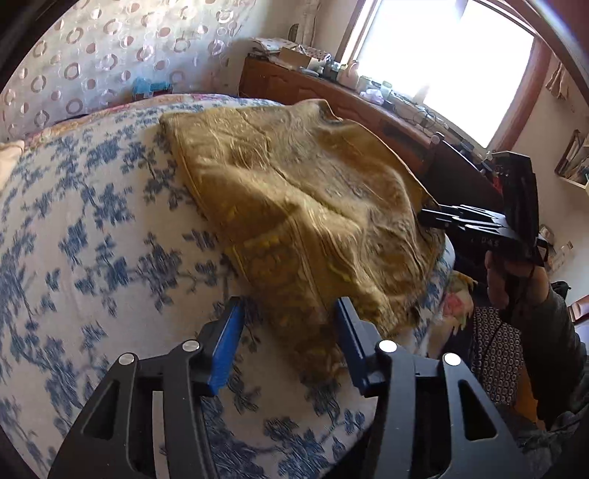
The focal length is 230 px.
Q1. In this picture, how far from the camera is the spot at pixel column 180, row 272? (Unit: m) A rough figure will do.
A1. roughly 0.14 metres

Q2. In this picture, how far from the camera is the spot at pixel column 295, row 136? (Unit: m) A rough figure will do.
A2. roughly 0.27 metres

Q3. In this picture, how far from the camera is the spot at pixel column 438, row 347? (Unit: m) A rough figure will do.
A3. roughly 0.42 metres

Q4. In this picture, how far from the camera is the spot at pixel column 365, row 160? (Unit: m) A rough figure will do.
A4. roughly 0.27 metres

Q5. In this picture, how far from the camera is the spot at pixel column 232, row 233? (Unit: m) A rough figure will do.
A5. roughly 0.14 metres

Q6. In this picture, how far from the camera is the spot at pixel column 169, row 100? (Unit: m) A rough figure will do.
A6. roughly 0.95 metres

